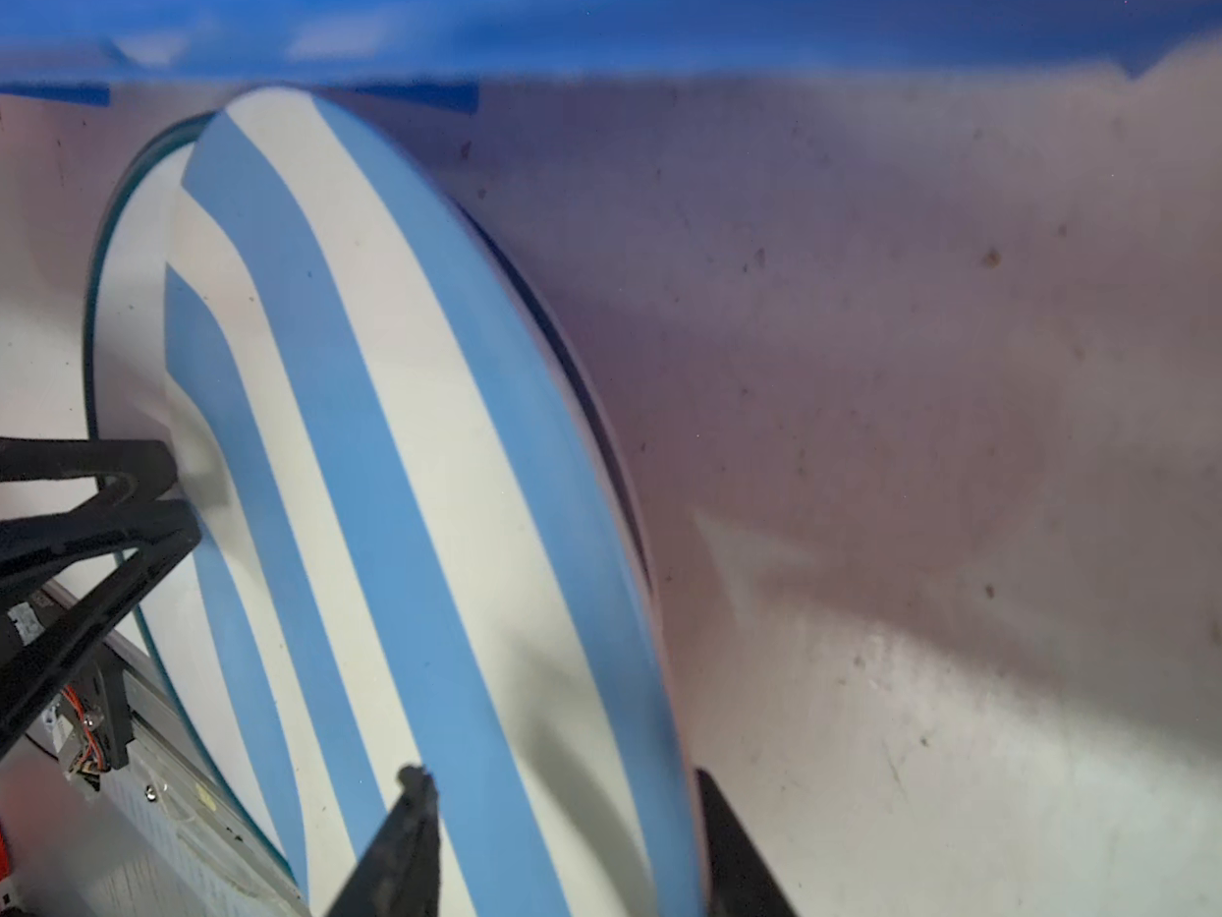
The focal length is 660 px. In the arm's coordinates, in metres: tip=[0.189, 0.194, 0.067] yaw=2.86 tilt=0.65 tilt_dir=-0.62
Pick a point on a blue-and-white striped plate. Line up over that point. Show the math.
Blue-and-white striped plate: at (408, 607)
Where the gripper would land: (703, 630)
Error right in the picture ≈ -0.049 m
Error up in the picture ≈ 0.006 m
Picture right, in the arm's axes = (cos(yaw), sin(yaw)) = (cos(2.86), sin(2.86)) = (-0.961, 0.278)
Picture up, in the arm's axes = (-sin(yaw), cos(yaw)) = (-0.278, -0.961)
Move = error right · picture right + error up · picture up = -0.049 · (-0.961, 0.278) + 0.006 · (-0.278, -0.961) = (0.045, -0.019) m
New position = tip + move = (0.189, 0.194) + (0.045, -0.019) = (0.234, 0.175) m
Length of the move = √(0.045² + (-0.019)²) = 0.049 m
Lined up to begin with (within 0.02 m)? 0.049 ≥ 0.02, so no
